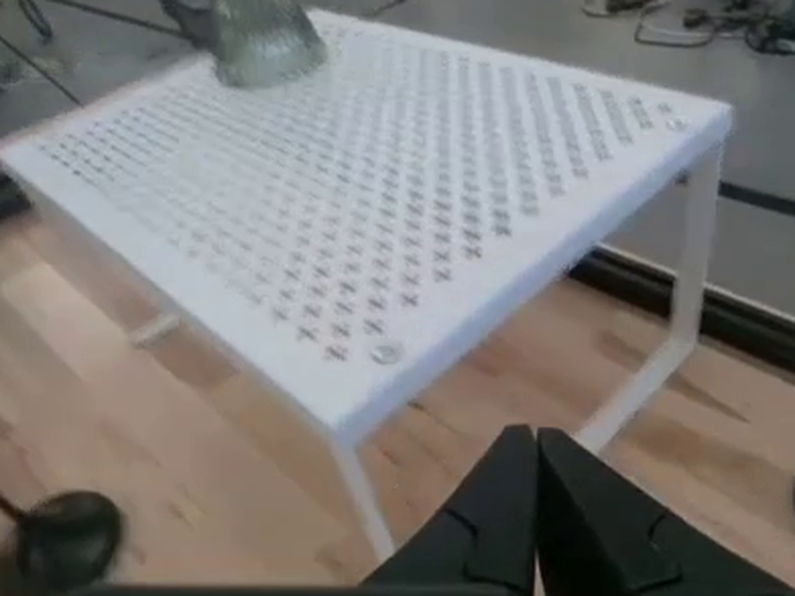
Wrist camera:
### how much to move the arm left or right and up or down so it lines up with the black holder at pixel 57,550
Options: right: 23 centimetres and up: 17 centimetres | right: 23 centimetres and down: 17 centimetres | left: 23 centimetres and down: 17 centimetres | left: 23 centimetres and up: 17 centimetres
left: 23 centimetres and down: 17 centimetres

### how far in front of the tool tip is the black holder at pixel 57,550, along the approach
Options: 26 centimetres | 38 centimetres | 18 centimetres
18 centimetres

